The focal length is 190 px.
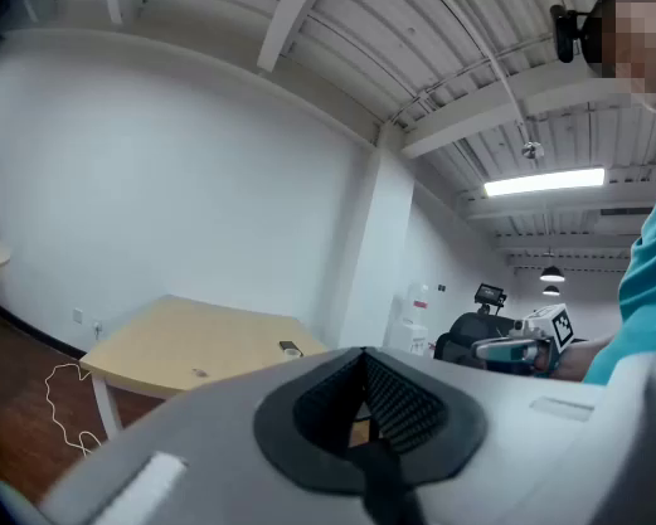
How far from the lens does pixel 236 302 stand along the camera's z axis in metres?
1.316

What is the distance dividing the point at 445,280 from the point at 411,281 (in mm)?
781

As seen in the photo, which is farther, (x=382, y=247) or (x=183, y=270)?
(x=382, y=247)

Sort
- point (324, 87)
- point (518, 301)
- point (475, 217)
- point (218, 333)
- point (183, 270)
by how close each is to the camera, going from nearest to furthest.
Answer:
1. point (218, 333)
2. point (183, 270)
3. point (324, 87)
4. point (475, 217)
5. point (518, 301)

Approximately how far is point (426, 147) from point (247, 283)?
6.293 feet

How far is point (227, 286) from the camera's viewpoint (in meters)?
1.288

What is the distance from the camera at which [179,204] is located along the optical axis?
1.109 m

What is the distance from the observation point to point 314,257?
156.7cm

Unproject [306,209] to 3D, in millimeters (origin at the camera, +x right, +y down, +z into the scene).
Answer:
(-177, -427, 1511)

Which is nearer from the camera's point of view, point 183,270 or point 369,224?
point 183,270

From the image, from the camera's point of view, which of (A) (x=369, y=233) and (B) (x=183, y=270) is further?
(A) (x=369, y=233)

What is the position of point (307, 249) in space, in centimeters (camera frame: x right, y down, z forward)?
(-16.4, -10.1, 153.9)

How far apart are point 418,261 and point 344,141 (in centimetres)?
159.7

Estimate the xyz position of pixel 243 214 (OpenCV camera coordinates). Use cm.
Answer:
(-60.8, -33.8, 130.7)

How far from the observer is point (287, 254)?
1472mm

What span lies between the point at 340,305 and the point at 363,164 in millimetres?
1353

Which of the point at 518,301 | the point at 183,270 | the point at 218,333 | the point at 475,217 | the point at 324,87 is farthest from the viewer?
the point at 518,301

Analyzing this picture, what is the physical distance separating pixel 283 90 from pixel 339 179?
0.899 m

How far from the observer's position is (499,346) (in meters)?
0.197

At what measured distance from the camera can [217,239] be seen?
1.243m

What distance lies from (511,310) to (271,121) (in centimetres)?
642.9

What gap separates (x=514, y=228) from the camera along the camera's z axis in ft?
8.682

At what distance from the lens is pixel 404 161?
1.667 metres
